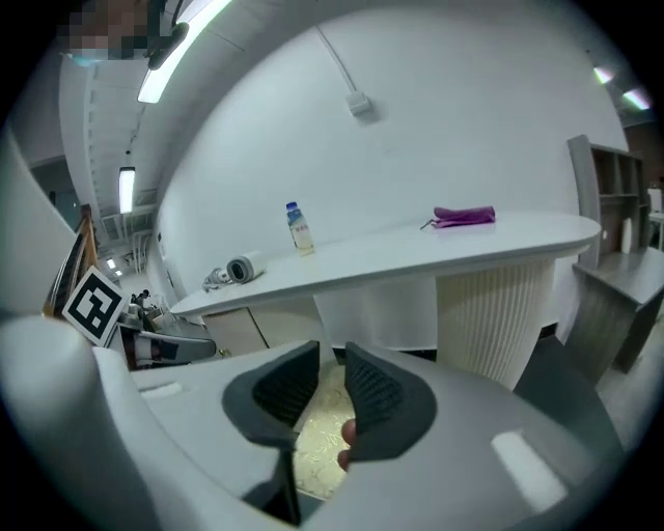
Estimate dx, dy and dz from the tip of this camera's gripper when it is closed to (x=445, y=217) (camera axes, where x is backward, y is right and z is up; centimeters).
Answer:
(-25.1, 30.9, 18.1)

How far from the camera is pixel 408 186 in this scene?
59.7 cm

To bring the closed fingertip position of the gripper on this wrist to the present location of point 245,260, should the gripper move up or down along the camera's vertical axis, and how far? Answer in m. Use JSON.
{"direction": "up", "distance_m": 0.063}

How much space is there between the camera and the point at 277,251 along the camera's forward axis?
3.231 ft

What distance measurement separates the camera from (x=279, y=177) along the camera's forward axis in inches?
32.31

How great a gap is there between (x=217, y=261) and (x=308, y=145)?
112.8 centimetres

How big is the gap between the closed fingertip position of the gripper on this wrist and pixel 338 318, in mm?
830

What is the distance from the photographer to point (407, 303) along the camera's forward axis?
27.48 inches

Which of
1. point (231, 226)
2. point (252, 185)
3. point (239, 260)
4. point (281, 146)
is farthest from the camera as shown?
point (231, 226)

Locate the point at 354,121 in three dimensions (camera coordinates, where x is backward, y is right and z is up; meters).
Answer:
(-0.583, 0.101, 0.675)

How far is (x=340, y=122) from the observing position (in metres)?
0.605

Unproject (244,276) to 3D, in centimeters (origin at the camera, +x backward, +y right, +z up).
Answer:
(-36.4, -22.3, -2.9)

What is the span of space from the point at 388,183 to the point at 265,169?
737mm

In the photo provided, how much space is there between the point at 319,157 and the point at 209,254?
1191 millimetres

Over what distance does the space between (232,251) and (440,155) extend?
4.593 feet

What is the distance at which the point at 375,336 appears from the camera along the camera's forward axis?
0.833 metres

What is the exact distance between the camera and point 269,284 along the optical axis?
10.31 inches

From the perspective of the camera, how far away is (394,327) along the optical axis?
76.6cm

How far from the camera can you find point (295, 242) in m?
0.578

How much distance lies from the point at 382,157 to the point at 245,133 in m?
0.962

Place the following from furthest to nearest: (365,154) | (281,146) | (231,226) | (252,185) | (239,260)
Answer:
(231,226), (252,185), (281,146), (365,154), (239,260)

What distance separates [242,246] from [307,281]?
3.701ft

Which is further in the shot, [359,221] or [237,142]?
[237,142]

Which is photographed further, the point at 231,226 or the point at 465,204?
the point at 231,226

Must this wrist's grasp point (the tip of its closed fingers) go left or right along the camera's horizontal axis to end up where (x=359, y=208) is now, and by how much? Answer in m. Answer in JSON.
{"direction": "right", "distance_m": 0.133}

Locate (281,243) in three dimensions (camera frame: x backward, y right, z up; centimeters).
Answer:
(-95.3, -32.1, 13.7)

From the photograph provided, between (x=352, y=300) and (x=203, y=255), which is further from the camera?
(x=203, y=255)
